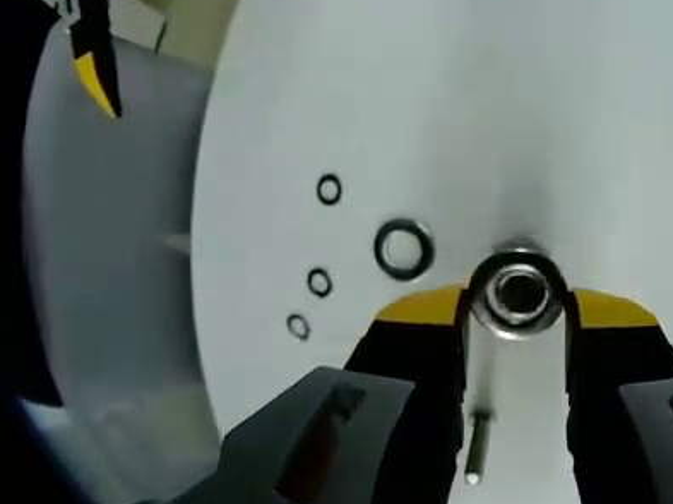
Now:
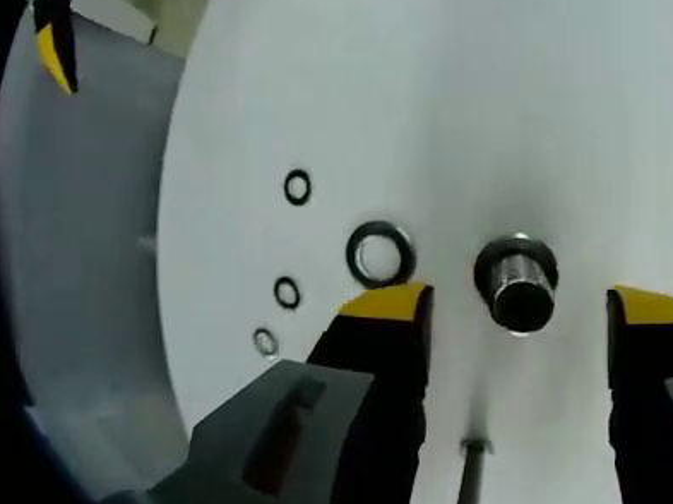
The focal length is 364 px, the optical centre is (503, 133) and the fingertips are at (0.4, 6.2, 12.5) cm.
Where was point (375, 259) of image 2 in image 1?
[399, 251]
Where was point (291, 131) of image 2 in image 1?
[316, 137]
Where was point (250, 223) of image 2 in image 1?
[283, 222]
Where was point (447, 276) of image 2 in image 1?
[463, 266]
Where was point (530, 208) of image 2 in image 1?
[533, 209]
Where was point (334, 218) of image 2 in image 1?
[362, 216]
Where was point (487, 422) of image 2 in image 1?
[492, 394]
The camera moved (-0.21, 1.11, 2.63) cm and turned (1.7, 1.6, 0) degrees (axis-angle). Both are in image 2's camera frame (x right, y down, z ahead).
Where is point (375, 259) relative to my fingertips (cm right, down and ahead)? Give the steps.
Match in image 1: (399, 251)
Lens distortion: too large to triangulate
Depth ≈ 16.0 cm
Right of the camera ≈ -6.2 cm
Down from the camera ≈ 6.0 cm
Offset = (right, down, depth) - fingertips = (-6.2, 6.0, 16.0) - (0.4, 6.2, 12.5) = (-6.6, -0.2, 3.5) cm
Between the fingers? no
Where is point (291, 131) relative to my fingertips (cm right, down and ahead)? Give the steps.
Match in image 1: (316, 137)
Lens distortion: too large to triangulate
Depth ≈ 17.5 cm
Right of the camera ≈ -11.6 cm
Down from the camera ≈ -0.1 cm
Offset = (right, down, depth) - fingertips = (-11.6, -0.1, 17.5) - (0.4, 6.2, 12.5) = (-12.0, -6.3, 5.0) cm
Between the fingers? no
